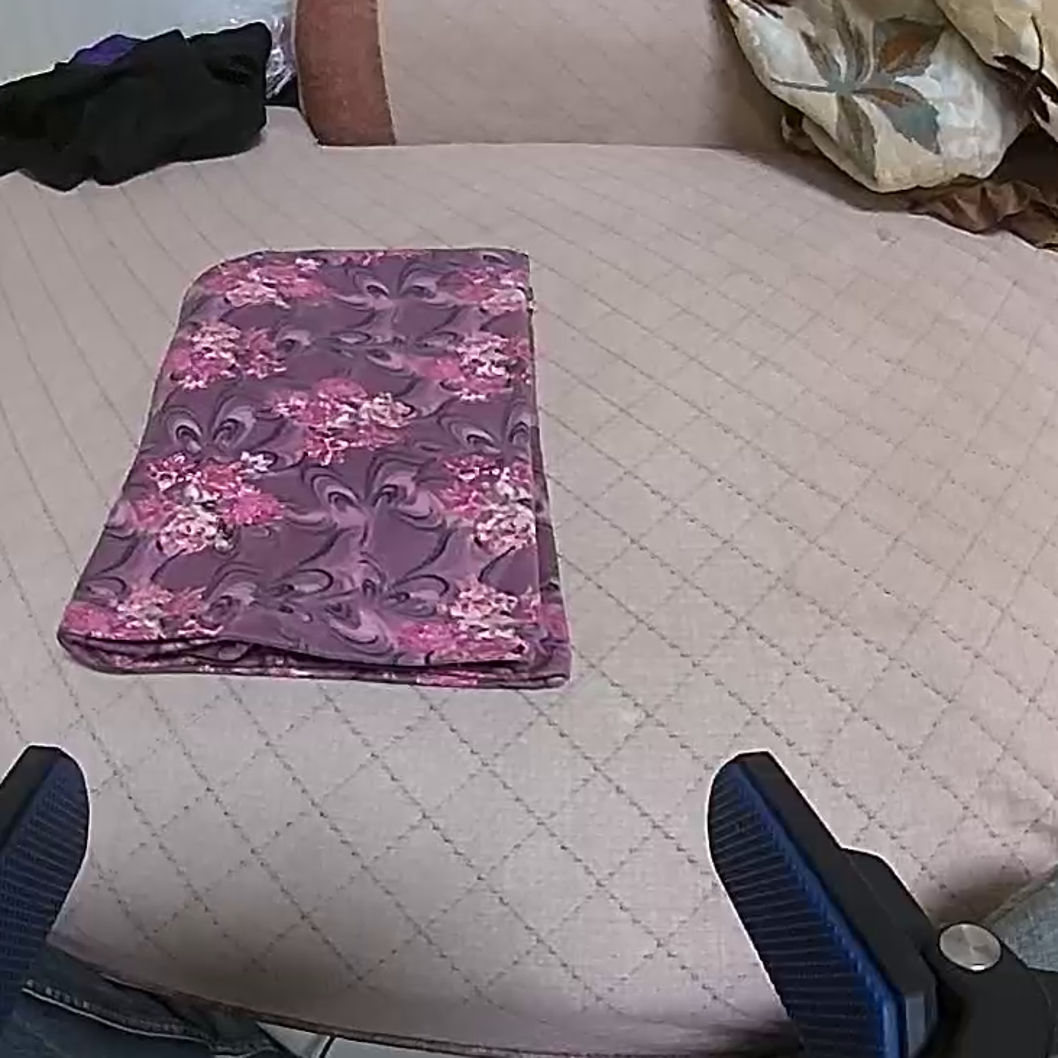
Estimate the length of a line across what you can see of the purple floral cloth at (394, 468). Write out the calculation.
True size ~ 20.9 cm
Endpoints: (132, 468), (542, 468)
Size in the image = 542 - 132 = 410 px
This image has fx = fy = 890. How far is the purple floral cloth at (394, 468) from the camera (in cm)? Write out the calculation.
Distance = focal length * true size / size in the image = 890 * 20.9 / 410 = 45.4 cm
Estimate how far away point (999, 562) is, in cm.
38.7
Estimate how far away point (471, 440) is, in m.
0.445
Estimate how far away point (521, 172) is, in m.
0.730
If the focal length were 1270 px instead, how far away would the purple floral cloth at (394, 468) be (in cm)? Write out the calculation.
Distance = focal length * true size / size in the image = 1270 * 20.9 / 410 = 64.7 cm
